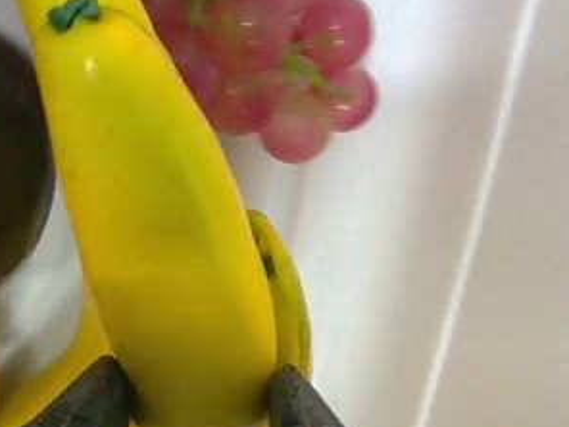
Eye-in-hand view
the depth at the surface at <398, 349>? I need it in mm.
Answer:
Around 240mm.
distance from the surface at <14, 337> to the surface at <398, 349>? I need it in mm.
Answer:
Around 108mm.
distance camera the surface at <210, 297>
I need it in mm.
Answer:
Around 128mm.
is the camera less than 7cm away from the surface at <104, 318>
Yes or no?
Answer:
No.
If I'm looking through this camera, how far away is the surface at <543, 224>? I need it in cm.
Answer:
Around 19.6cm.
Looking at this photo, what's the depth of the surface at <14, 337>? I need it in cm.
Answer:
Around 21.7cm.
